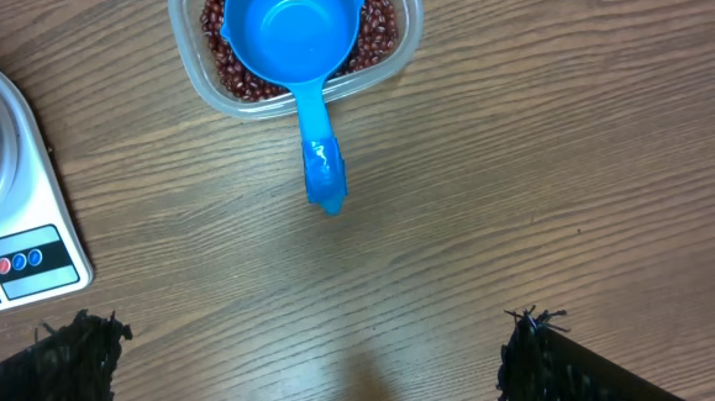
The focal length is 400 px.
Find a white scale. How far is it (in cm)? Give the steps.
Pixel: (11, 262)
Edge pixels: (8, 80), (8, 307)
Size in pixels = 307 − 80 = 227 px
True size ≈ 19.3 cm
Distance from the camera = focal length × true size / size in pixels = 400 × 19.3 / 227 = 34.0 cm
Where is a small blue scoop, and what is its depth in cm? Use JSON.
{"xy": [293, 9], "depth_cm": 29.2}
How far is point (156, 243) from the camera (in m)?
0.352
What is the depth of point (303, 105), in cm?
25.8
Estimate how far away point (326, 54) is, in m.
0.277
